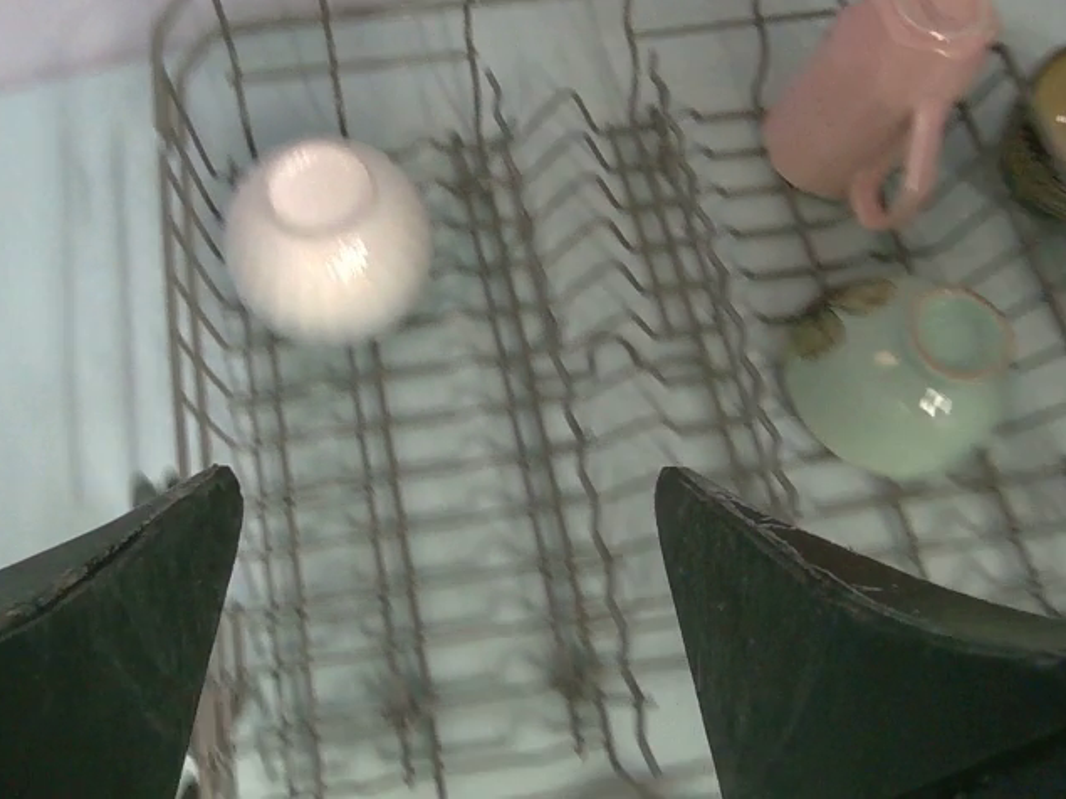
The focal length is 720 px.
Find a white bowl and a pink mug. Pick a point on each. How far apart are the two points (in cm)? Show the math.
White bowl: pixel (326, 219), depth ≈ 35.7 cm
Pink mug: pixel (855, 123), depth ≈ 39.6 cm
Difference in the image plane ≈ 29.3 cm
Depth difference = 39.6 − 35.7 = 3.9 cm
Straight-line distance = √(difference in the image plane² + depth difference²) = √(29.3² + 3.9²) = 29.6 cm
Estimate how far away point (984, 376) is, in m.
0.36
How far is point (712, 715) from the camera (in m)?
0.12
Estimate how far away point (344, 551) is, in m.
0.38
